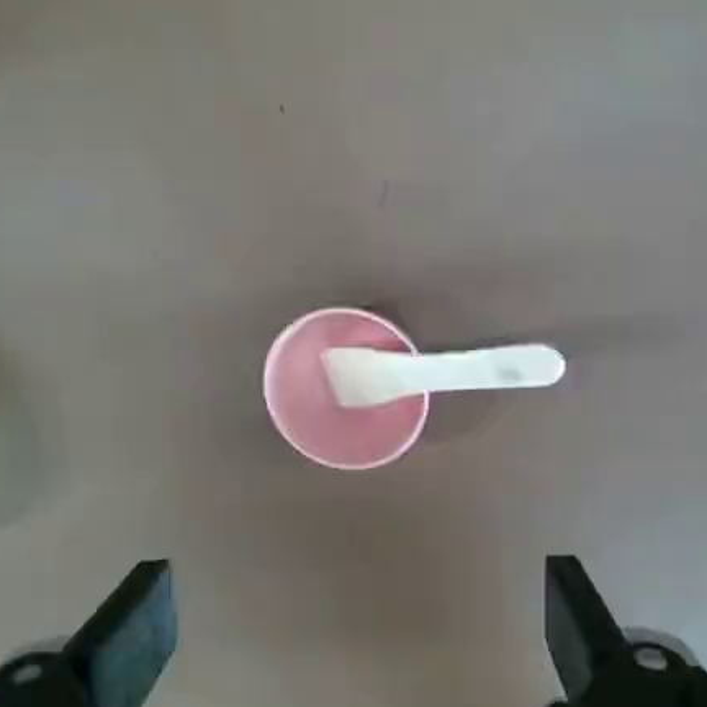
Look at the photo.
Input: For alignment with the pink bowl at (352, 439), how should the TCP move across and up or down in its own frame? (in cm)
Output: 2.8 cm to the left; 5.8 cm down
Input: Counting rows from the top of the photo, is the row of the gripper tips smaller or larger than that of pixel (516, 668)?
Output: Smaller
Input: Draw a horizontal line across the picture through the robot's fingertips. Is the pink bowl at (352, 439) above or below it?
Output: Above
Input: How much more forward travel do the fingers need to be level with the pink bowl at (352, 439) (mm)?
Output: About 319 mm
